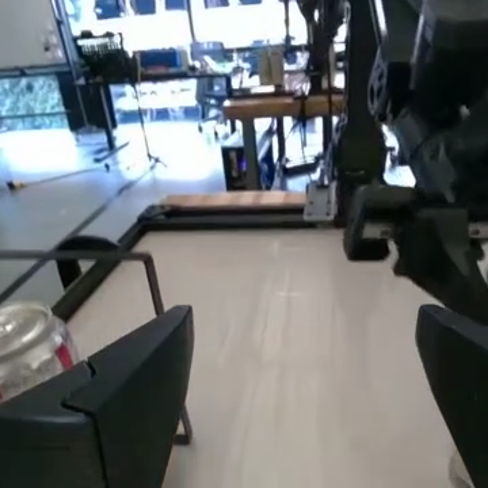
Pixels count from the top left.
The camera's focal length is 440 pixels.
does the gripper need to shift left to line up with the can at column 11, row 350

yes

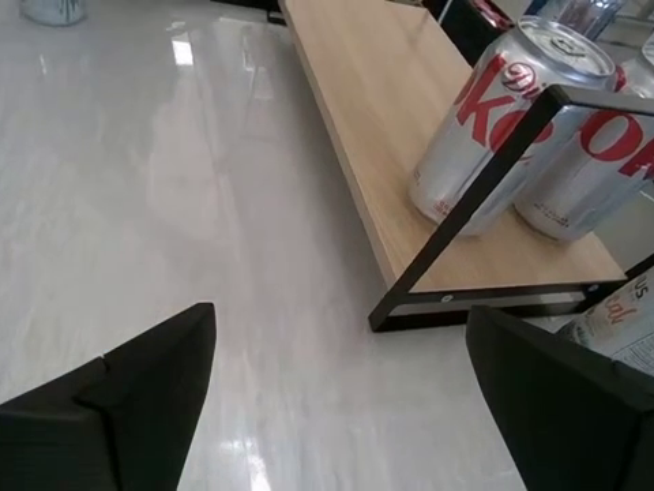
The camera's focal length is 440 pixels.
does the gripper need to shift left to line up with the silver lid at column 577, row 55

no

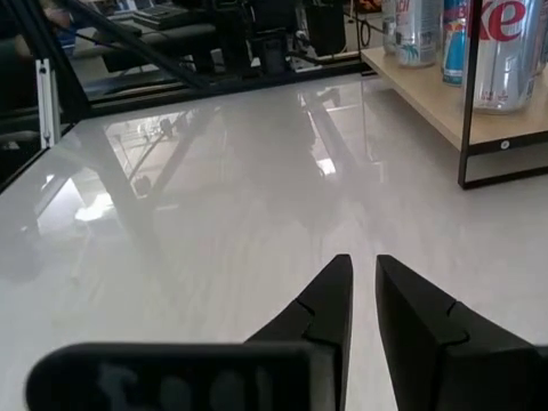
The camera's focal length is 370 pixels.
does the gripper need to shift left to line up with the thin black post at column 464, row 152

no

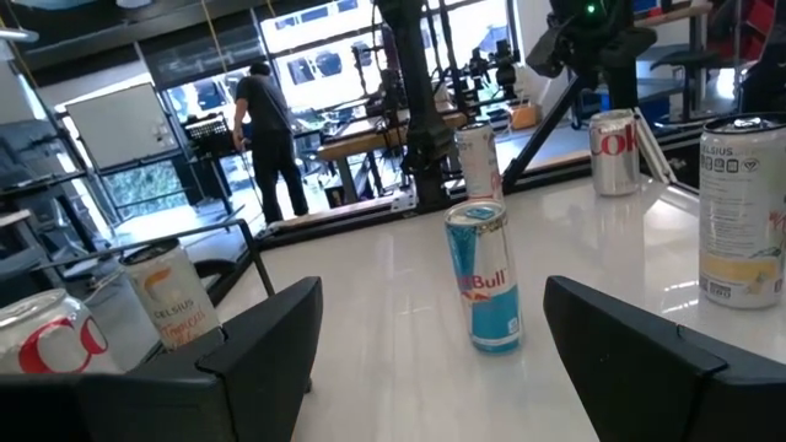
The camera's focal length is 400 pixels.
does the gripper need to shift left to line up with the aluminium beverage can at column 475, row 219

no

